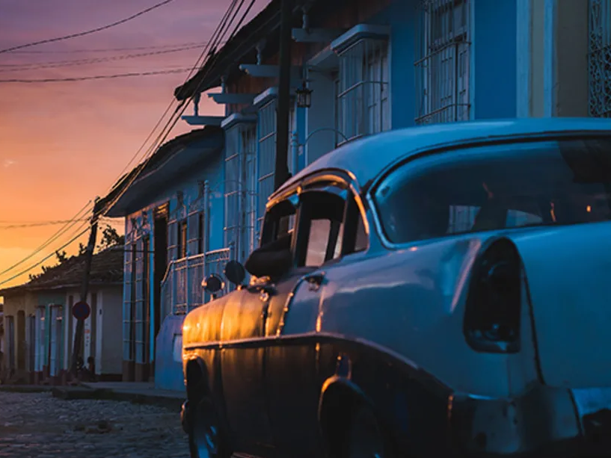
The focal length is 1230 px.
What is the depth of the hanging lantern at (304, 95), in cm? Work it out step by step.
Endpoints: (303, 80), (303, 108)
Actual size ≈ 38.8 cm
Apparent size = 108 - 80 = 28 px
Depth = focal length × actual size / apparent size = 1230 × 38.8 / 28 = 1704.4 cm
